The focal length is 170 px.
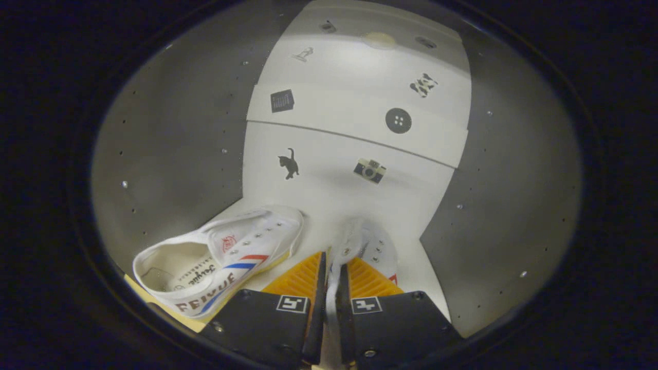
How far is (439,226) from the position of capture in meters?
0.211

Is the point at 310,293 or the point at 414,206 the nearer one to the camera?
the point at 310,293

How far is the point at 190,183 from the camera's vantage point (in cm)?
15.0

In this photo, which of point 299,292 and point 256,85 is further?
point 256,85

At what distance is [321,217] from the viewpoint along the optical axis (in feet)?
0.867

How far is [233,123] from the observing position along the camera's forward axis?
193 millimetres

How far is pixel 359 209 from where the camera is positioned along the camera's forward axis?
9.76 inches

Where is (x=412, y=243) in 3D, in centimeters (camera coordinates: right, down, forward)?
(12.8, 9.8, 24.2)

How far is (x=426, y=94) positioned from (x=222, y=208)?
36.9cm

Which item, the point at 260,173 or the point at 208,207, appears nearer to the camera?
the point at 208,207

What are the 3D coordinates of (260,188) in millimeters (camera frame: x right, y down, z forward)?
(-125, -6, 266)

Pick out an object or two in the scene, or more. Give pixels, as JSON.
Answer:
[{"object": "grey cabinet", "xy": [169, 154]}]

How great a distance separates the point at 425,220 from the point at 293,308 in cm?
24.6

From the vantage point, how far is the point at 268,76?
0.620 feet

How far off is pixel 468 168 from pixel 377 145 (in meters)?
0.134

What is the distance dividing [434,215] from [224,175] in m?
0.334

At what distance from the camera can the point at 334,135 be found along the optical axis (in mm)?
214

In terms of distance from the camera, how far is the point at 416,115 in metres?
0.187
